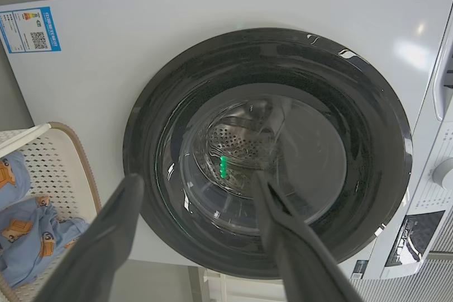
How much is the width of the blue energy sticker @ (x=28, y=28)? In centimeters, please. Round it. 6 centimeters.
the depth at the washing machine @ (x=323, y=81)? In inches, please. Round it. 15 inches.
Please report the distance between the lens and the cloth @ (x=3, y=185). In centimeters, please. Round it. 41 centimeters.
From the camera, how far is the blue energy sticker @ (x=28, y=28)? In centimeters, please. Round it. 42 centimeters.
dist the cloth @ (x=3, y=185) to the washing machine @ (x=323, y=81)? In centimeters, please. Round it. 49 centimeters.
